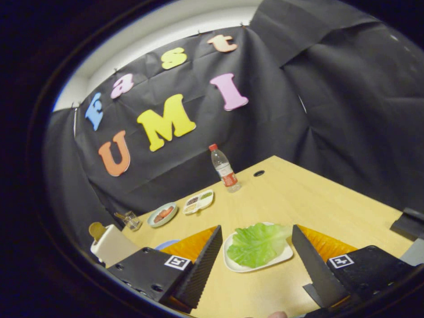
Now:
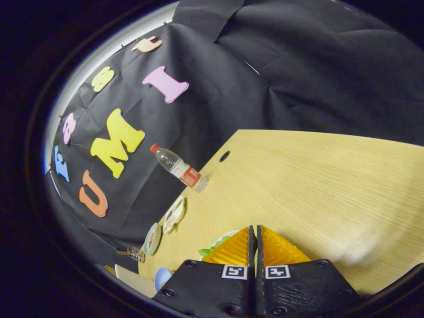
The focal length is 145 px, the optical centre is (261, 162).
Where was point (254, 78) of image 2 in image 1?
[301, 114]
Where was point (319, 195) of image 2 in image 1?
[319, 215]
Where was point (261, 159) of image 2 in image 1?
[290, 186]
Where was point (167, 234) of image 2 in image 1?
[184, 215]
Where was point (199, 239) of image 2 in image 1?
[222, 226]
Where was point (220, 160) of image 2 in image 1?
[254, 174]
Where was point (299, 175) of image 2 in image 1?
[312, 202]
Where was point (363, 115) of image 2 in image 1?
[374, 172]
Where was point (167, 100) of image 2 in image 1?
[226, 107]
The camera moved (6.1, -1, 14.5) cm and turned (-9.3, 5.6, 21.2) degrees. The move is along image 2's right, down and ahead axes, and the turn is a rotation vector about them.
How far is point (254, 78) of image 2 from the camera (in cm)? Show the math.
Same point in image 1: (301, 114)
Lens distortion: too large to triangulate
Depth ≈ 72.8 cm
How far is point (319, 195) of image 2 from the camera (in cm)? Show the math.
Same point in image 1: (319, 215)
Lens distortion: too large to triangulate
Depth ≈ 17.1 cm
